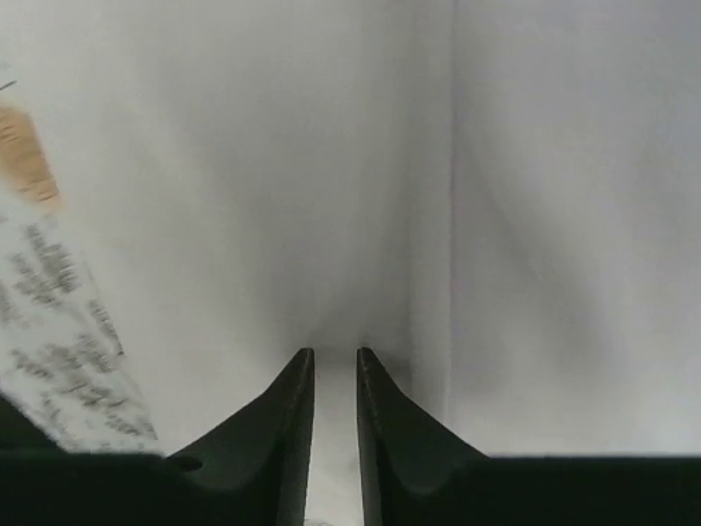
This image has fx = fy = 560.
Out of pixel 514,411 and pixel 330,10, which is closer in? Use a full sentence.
Pixel 514,411 and pixel 330,10 differ in depth, and the closer of them is pixel 330,10.
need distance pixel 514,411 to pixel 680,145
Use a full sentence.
Pixel 680,145 lies at a distance from pixel 514,411 of about 8 cm.
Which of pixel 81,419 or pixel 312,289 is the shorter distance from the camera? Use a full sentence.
Looking at pixel 81,419 and pixel 312,289, what sits nearer the lens is pixel 312,289.
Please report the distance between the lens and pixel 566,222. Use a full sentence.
Seen from the camera, pixel 566,222 lies at a depth of 12 cm.
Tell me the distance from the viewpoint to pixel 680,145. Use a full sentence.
The range from the camera to pixel 680,145 is 10 cm.
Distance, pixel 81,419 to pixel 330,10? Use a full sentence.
Measured point to point, pixel 81,419 and pixel 330,10 are 20 cm apart.
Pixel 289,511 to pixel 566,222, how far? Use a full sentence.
Taking depth into account, pixel 289,511 and pixel 566,222 are 8 cm apart.
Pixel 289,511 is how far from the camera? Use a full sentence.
Pixel 289,511 lies at roughly 8 cm from the camera.
